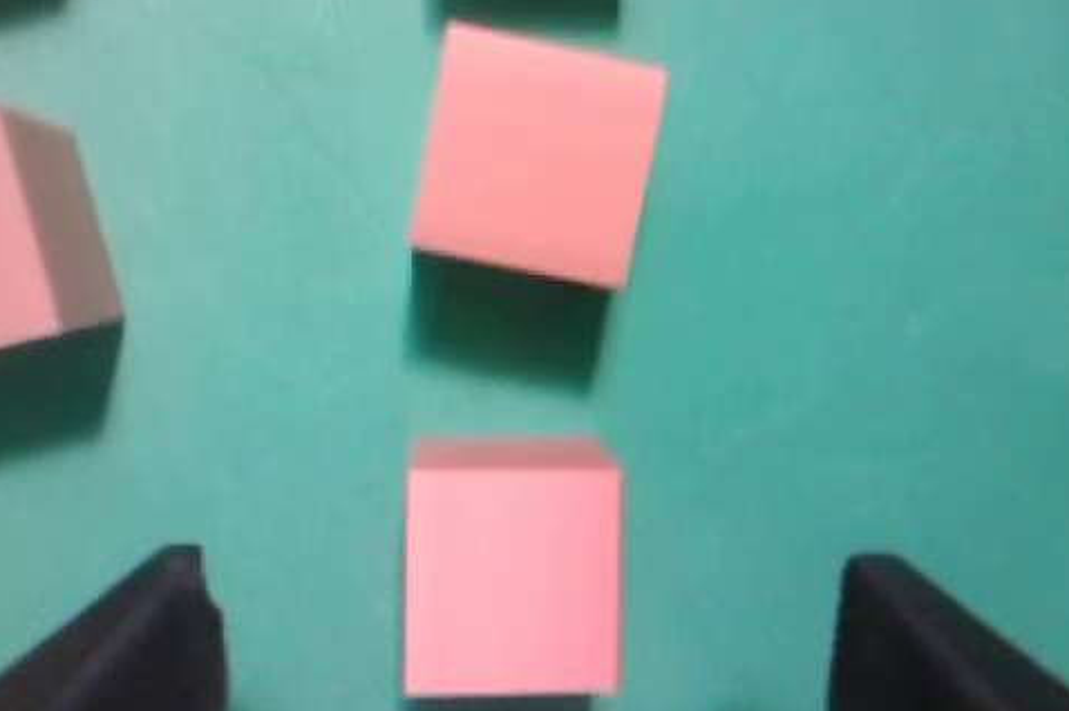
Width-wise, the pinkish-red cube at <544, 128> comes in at 2.9 centimeters.
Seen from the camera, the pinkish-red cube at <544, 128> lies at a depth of 14.2 centimeters.
